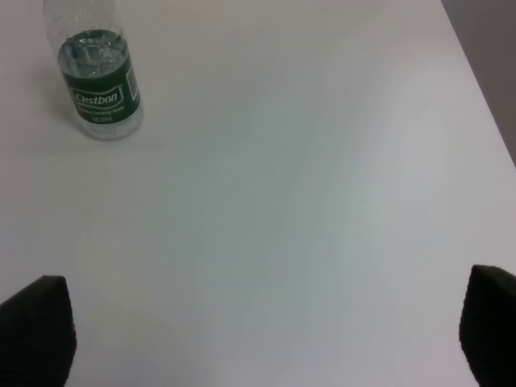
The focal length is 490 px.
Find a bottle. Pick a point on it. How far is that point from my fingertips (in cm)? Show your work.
Where the fingertips would meet: at (269, 316), depth: about 12.0 cm
Bottle: at (97, 80), depth: about 38.1 cm
Ahead = object depth - fingertip depth = 38.1 - 12.0 = 26.1 cm
Right of the fingertips: about -12.7 cm
Down from the fingertips: about -11.7 cm
Straight-line distance = sqrt(ahead^2 + right^2 + down^2) = sqrt(26.1^2 + (-12.7)^2 + (-11.7)^2) = 31.3 cm
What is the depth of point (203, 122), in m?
0.464
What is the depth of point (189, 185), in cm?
41.7
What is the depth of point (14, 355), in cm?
9.3
